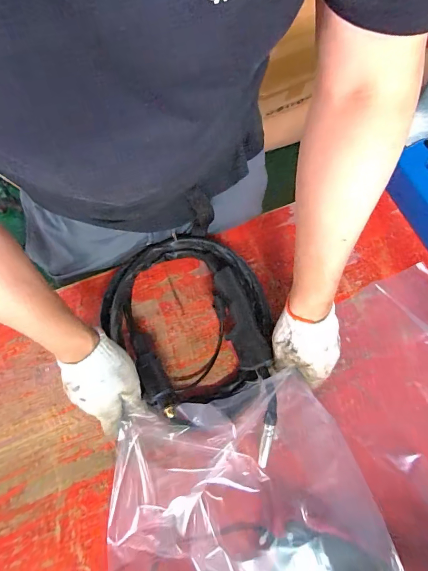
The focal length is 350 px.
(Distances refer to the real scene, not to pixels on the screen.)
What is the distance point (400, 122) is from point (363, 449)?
0.40 metres

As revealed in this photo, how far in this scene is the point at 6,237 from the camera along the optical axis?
1.185ft

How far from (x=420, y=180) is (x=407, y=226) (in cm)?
7.9

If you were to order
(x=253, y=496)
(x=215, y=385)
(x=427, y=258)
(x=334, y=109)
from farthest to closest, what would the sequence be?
(x=427, y=258) > (x=215, y=385) > (x=253, y=496) > (x=334, y=109)

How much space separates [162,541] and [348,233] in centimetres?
42.8

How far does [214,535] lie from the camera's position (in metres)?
0.41

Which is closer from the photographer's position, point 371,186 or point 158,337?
point 371,186

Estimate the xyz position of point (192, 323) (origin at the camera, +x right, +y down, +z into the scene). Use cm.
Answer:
(-3.5, 5.9, 55.4)

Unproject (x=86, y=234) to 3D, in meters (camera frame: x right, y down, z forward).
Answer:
(-0.193, -0.077, 0.528)

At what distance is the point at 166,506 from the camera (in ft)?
1.45

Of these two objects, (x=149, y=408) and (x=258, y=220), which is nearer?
(x=149, y=408)

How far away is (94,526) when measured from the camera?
1.530 ft

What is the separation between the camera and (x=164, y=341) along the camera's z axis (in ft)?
1.79

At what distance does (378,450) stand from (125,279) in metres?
0.42

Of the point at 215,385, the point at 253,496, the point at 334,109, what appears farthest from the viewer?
the point at 215,385

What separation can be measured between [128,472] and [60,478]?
0.365ft

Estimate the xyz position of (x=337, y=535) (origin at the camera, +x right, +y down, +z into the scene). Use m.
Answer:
(0.141, 0.286, 0.407)

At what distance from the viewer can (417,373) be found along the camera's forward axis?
0.51 metres

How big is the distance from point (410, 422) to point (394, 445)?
0.04m

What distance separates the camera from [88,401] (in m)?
0.43

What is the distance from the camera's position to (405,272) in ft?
1.88

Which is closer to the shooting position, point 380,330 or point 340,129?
point 340,129

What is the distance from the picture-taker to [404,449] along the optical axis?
473 mm
